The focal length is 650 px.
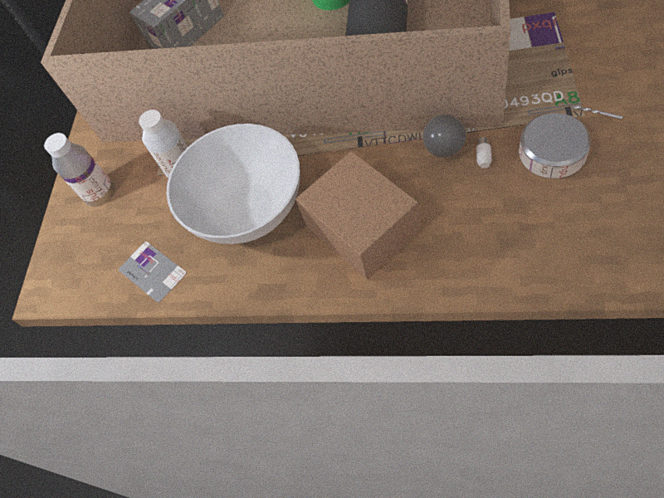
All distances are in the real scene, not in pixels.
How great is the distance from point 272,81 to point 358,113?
12.5 cm

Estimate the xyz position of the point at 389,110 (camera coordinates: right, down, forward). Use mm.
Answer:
(78, -187, 879)

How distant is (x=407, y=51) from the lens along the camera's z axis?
78.1 centimetres

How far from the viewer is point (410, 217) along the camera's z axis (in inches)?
30.91

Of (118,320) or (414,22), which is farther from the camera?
(414,22)

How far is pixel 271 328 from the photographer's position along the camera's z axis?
1526 millimetres

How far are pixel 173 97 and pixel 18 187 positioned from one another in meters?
1.205

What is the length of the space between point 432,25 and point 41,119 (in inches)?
57.15

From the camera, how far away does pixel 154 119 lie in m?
0.860

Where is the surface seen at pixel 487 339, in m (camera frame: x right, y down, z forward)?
(0.341, 0.197, 1.423)

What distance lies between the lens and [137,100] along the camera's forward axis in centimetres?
90.9

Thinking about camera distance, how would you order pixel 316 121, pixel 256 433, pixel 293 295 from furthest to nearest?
pixel 316 121 → pixel 293 295 → pixel 256 433

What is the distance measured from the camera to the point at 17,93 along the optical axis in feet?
6.821

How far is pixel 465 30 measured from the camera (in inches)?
29.66

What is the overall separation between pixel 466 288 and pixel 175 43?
0.617 m

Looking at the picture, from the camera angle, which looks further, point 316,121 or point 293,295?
point 316,121

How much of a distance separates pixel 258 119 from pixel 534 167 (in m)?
0.382

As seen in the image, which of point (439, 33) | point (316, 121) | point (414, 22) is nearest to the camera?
point (439, 33)

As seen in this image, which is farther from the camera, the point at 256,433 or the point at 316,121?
the point at 316,121

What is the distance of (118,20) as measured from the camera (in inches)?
40.64

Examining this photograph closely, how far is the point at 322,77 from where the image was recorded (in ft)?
2.739

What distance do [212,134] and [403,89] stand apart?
264mm

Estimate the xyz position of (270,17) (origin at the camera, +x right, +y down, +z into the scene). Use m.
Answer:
(-0.100, -0.380, 1.069)
